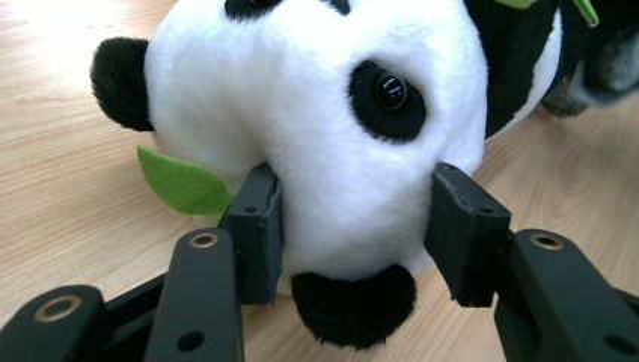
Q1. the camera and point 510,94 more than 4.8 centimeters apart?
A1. yes

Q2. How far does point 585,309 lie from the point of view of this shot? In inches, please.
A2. 1.9 inches

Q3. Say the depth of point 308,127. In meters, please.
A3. 0.086 meters

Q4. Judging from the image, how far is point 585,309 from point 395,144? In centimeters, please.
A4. 5.0 centimeters

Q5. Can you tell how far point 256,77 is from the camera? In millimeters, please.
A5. 93 millimeters

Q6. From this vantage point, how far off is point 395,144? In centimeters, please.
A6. 8.4 centimeters

